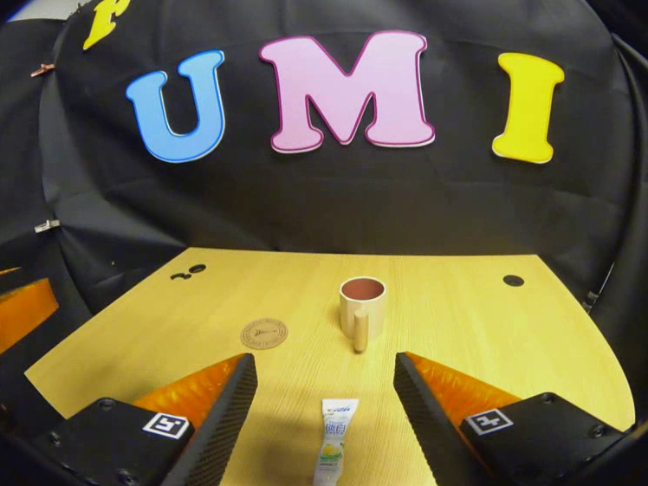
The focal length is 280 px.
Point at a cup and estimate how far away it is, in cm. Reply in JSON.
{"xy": [362, 306], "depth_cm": 40.6}
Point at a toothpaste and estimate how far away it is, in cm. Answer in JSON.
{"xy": [335, 442], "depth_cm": 25.2}
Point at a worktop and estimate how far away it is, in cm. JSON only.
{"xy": [502, 346], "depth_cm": 35.5}
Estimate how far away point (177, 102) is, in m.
0.554
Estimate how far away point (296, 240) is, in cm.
77.1
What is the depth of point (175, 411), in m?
0.075
